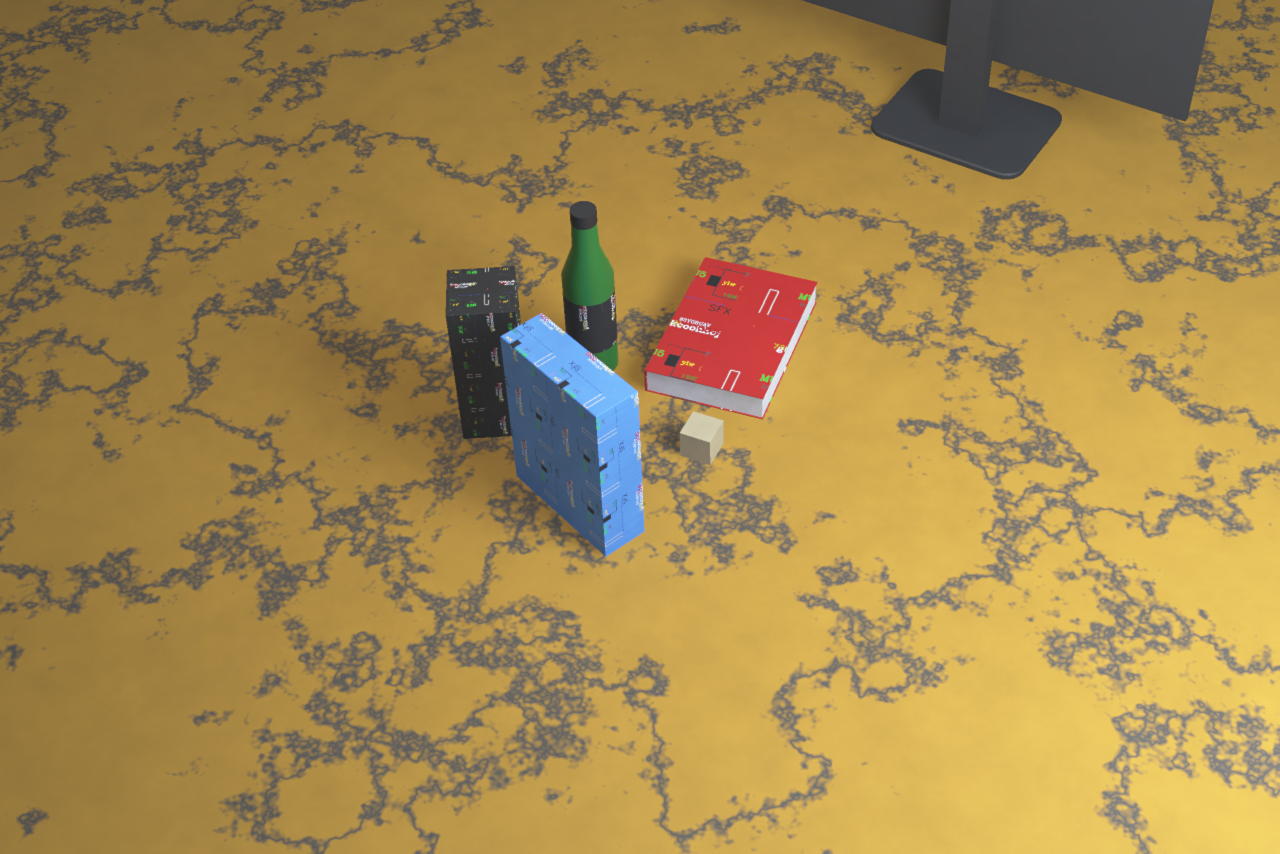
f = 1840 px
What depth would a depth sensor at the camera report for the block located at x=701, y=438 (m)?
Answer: 2.05 m.
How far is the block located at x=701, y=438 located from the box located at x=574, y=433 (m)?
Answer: 0.21 m.
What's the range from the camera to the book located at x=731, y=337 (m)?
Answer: 2.17 m.
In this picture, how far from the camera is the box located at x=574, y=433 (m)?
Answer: 1.89 m.
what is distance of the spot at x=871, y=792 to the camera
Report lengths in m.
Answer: 1.77 m.
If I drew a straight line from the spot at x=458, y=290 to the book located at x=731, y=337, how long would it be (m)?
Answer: 0.35 m.
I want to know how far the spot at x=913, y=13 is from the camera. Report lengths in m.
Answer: 2.42 m.
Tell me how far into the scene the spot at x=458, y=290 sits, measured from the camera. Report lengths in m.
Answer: 2.00 m.
